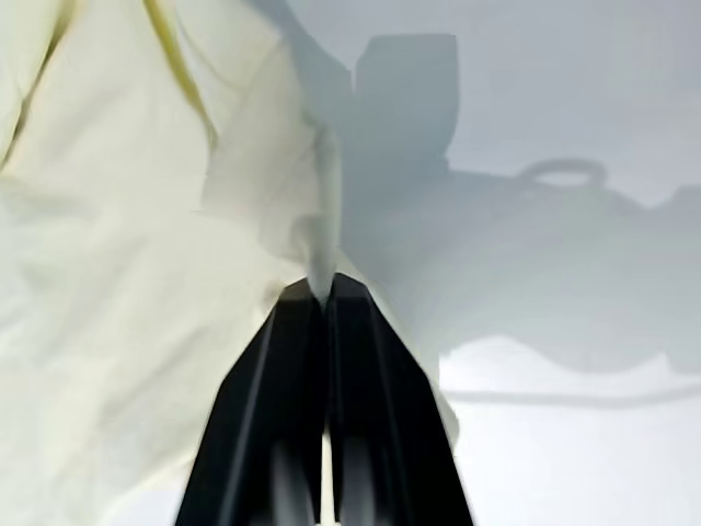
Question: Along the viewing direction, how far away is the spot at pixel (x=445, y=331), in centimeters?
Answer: ~15.5 centimeters

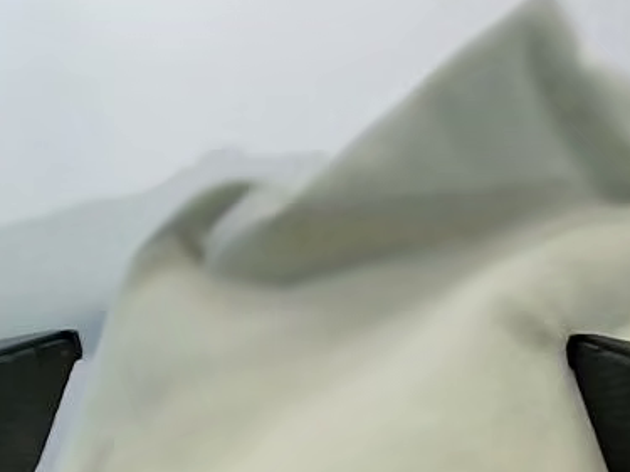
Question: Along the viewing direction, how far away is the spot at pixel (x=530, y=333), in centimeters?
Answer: ~9.6 centimeters

